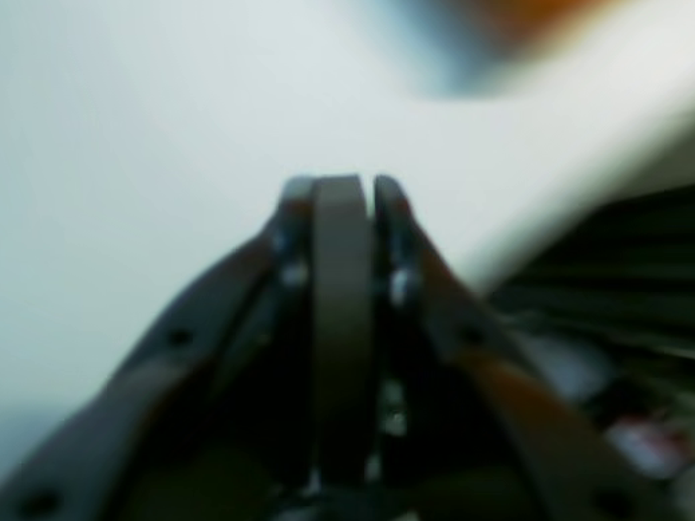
(1) distance camera the spot at pixel <458, 0>
I need it in cm. Format: JSON
Solution: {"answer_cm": 21.2}
(2) Report the depth value at the spot at pixel <512, 409>. I need it in cm. Format: JSON
Solution: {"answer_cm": 7.5}
(3) Which one is farther, camera-wise: the spot at pixel <59, 363> or the spot at pixel <129, 453>? Format: JSON
Solution: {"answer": "spot at pixel <59, 363>"}
(4) quick q: the spot at pixel <572, 62> farther from cam than the spot at pixel <529, 419>? Format: JSON
Solution: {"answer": true}
(5) Say whether the spot at pixel <87, 445> is located less than 2.8 centimetres from the camera that shot this. Format: JSON
Solution: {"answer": false}
(6) Give the 3D distance separating the spot at pixel <87, 445> and the spot at pixel <529, 419>. I need it in cm. Format: JSON
Solution: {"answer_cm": 4.3}
